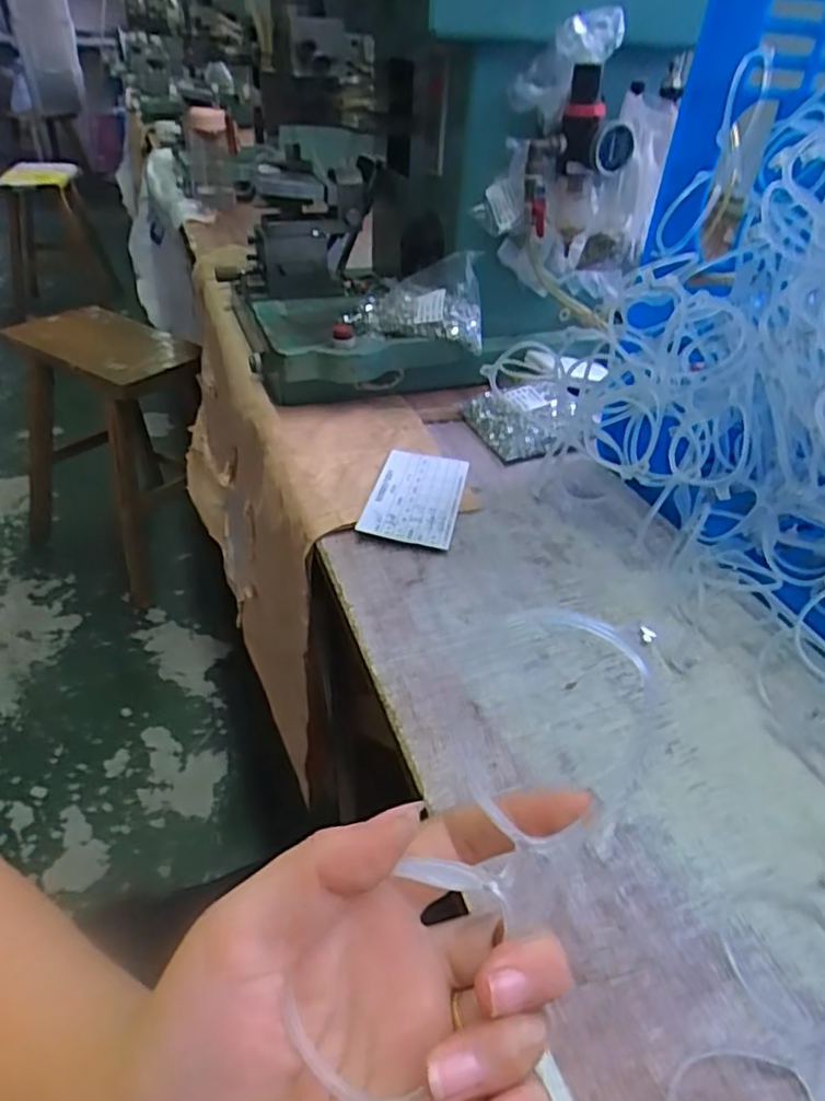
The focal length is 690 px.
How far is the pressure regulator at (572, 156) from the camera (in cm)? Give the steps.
Opposite edges: (594, 63), (566, 250)
Physical size ≈ 17.2 cm
Size in the image = sqrt((594 - 566)^2 + (250 - 63)^2) = 189 px
Distance = focal length * physical size / size in the image = 690 * 17.2 / 189 = 62.8 cm
